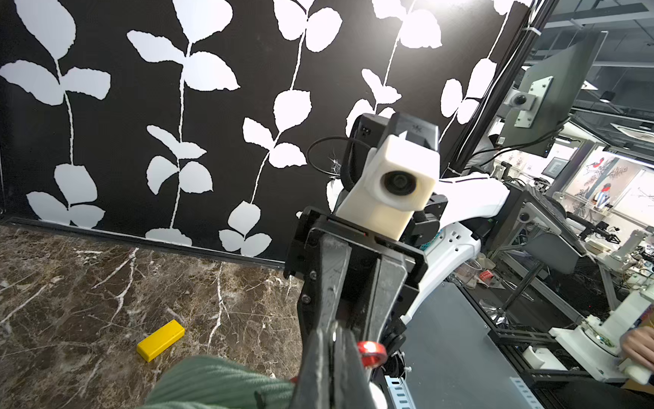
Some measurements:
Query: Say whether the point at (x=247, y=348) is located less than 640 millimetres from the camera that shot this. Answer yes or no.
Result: yes
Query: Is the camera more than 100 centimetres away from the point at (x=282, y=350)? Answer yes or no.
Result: no
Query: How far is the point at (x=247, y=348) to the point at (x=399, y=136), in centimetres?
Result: 46.3
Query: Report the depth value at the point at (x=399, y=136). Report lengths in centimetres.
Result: 13.1
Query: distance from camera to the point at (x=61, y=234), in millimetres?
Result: 519
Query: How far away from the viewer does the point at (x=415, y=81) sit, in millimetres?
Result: 601
